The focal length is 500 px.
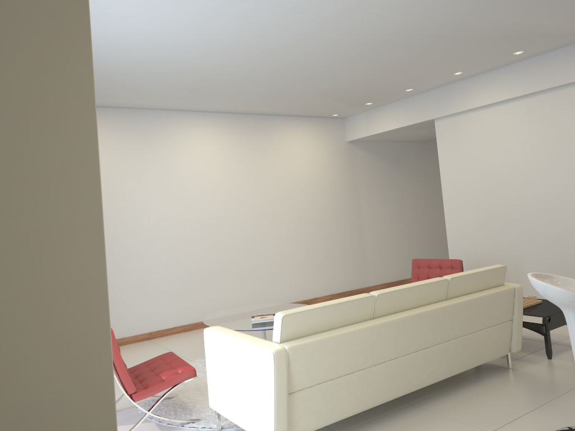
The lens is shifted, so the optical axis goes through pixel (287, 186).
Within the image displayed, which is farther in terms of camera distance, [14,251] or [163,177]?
[163,177]

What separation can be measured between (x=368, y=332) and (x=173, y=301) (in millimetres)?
4309

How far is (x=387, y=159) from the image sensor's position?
9613mm

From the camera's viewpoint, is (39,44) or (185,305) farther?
(185,305)

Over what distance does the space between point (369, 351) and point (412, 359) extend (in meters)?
0.46

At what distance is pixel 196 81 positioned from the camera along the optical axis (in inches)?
233

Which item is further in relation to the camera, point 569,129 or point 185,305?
point 185,305

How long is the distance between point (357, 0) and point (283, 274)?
16.4 ft

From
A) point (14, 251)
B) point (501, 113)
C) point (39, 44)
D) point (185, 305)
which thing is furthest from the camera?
point (185, 305)

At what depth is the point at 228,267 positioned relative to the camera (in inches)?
295

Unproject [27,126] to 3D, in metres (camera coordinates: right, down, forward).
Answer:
(-0.47, -0.11, 0.90)

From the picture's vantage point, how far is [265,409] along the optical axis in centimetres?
297

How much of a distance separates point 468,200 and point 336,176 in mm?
2481

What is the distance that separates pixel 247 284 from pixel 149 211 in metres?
1.91

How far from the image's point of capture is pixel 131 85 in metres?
5.85

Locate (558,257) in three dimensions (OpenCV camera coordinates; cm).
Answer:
(331, 87, 607)

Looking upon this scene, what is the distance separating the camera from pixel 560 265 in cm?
605

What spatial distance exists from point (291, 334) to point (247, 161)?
5028 millimetres

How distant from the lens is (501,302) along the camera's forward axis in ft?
13.6

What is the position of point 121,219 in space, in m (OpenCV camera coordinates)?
(-2.24, 0.45, 6.69)

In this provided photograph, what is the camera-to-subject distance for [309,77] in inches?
243

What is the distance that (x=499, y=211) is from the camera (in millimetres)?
6697

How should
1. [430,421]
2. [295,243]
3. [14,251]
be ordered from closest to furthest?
[14,251] → [430,421] → [295,243]
